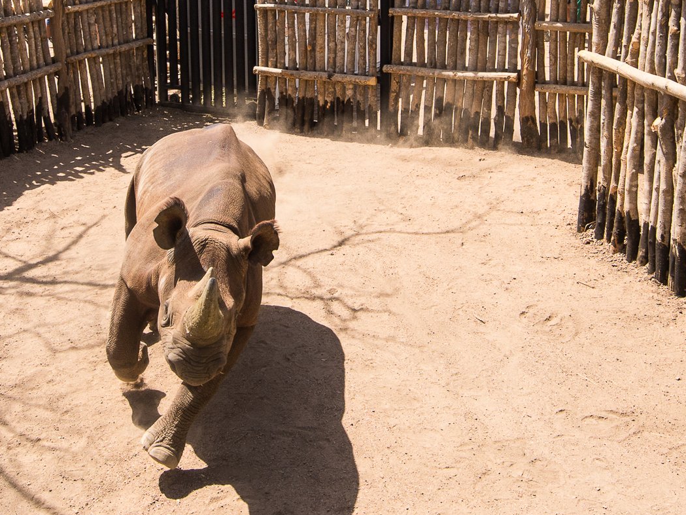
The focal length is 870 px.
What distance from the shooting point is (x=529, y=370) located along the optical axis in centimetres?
593

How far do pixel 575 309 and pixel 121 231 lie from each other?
4096 millimetres

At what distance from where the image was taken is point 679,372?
5837mm

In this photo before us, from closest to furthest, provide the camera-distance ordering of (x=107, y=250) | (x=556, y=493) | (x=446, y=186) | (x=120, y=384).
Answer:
(x=556, y=493), (x=120, y=384), (x=107, y=250), (x=446, y=186)

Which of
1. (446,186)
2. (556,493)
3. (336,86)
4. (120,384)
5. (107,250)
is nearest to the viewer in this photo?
(556,493)

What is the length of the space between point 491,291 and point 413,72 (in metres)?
4.47

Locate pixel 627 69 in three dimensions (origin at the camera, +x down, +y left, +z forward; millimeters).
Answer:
(-1524, -2309, 7063)

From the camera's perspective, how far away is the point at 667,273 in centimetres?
697

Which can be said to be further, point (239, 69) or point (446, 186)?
point (239, 69)

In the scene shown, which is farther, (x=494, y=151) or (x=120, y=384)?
(x=494, y=151)

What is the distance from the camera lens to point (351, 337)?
636cm

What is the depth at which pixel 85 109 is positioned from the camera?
11.1 m

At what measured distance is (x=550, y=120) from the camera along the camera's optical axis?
10444 mm

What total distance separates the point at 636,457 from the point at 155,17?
9494 millimetres

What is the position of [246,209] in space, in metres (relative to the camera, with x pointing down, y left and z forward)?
(-0.28, 0.56, 5.10)

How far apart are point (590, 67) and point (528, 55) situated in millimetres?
2059

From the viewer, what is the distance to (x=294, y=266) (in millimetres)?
7434

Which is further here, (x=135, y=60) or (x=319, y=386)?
(x=135, y=60)

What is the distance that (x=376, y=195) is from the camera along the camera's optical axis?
913 cm

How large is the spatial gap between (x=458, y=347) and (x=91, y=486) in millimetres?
2719

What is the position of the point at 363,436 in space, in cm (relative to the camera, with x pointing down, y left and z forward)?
(107, -12, 522)

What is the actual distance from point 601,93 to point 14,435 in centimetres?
555

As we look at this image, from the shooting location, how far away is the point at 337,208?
877cm
